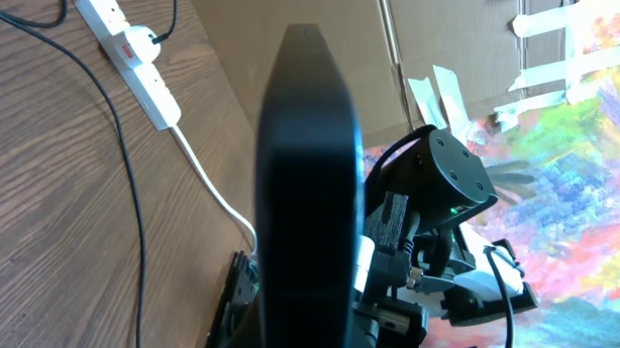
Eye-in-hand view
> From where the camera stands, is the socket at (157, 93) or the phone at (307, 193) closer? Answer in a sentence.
Of the socket at (157, 93) and the phone at (307, 193), the camera is closer to the phone.
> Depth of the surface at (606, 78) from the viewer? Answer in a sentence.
In camera coordinates, the surface at (606, 78) has a depth of 34.0 inches.
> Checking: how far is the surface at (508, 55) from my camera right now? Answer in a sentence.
Seen from the camera, the surface at (508, 55) lies at a depth of 32.5 inches.
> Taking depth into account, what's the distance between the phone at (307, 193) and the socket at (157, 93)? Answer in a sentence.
The socket at (157, 93) lies at a distance from the phone at (307, 193) of about 21.0 inches.
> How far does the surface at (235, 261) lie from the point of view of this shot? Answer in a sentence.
The range from the camera to the surface at (235, 261) is 25.2 inches.
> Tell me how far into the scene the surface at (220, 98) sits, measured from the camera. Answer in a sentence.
The z-distance from the camera to the surface at (220, 98) is 31.3 inches.
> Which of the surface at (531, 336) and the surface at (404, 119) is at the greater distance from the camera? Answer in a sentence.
When the surface at (531, 336) and the surface at (404, 119) are compared by camera distance, the farther is the surface at (531, 336).
